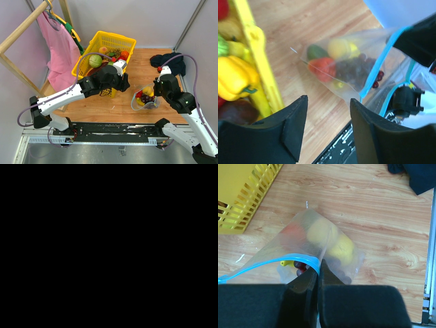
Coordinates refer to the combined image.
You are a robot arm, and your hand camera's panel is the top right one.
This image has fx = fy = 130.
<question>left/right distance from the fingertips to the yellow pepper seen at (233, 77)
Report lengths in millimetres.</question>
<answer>Probably 177 millimetres to the left.</answer>
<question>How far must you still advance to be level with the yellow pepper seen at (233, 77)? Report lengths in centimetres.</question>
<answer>7.8 centimetres along the approach axis.</answer>
